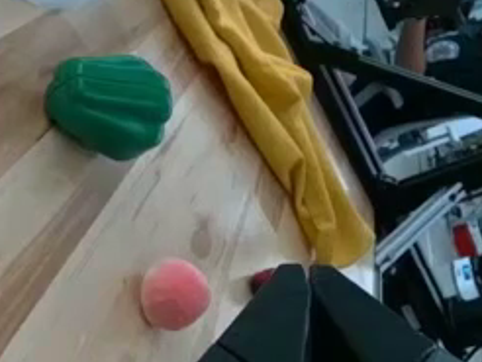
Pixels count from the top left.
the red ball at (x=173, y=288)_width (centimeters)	3.2
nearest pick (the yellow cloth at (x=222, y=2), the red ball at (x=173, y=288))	red ball
